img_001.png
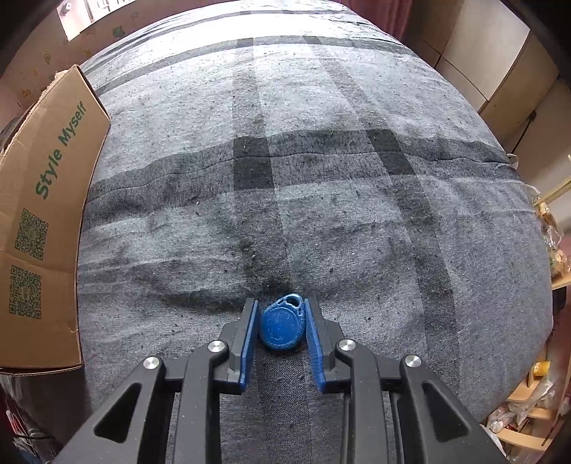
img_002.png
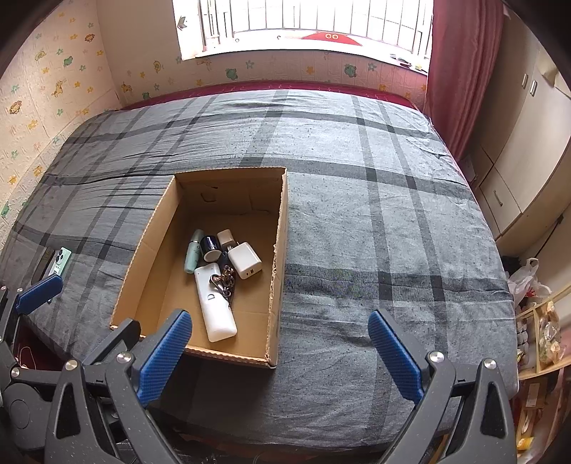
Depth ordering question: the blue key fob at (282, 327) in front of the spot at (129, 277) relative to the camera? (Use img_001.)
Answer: Yes.
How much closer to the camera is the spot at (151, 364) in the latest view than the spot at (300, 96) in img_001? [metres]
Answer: 0.117 m.
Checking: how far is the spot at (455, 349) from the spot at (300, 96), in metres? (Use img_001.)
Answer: 0.265 m.
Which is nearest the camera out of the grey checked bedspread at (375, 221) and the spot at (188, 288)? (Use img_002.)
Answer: The spot at (188, 288).
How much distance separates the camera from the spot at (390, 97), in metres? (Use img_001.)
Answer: 0.192 m.
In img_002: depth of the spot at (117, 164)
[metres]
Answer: 0.610 m.
